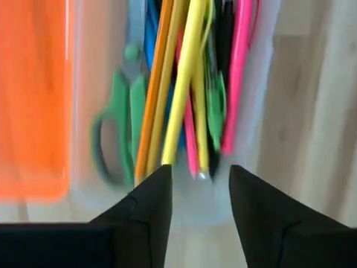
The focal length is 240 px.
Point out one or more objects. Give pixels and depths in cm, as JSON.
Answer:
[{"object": "green-handled scissors", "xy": [117, 118], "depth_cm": 18.8}, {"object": "yellow pen", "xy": [182, 80], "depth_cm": 17.6}, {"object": "pink marker", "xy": [238, 74], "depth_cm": 18.0}, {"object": "orange lid", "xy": [6, 97], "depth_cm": 19.6}, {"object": "supply box", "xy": [188, 97], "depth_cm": 18.2}, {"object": "orange pencil", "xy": [155, 81], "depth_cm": 17.5}]

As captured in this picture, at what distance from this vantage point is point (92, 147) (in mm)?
203

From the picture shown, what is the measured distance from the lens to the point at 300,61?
191 mm

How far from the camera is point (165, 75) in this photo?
0.174m

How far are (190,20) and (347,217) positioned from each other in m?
0.227

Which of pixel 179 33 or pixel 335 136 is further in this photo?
pixel 335 136

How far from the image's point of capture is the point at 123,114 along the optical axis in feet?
0.613

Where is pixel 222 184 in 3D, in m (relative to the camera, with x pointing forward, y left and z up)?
(0.220, -0.040, -0.047)

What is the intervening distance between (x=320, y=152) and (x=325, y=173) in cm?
2.2

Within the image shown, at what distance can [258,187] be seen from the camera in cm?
8.1

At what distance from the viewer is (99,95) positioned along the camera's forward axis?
19.5 cm

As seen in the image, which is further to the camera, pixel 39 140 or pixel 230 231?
pixel 230 231

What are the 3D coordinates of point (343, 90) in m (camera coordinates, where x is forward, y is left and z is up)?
(0.196, -0.136, 0.036)

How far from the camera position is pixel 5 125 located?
7.97 inches

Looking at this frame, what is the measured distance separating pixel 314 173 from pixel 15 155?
26.6 cm

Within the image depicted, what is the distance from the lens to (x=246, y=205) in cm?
8.3

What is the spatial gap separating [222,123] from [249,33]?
7.0 cm

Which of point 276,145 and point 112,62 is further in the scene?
point 276,145
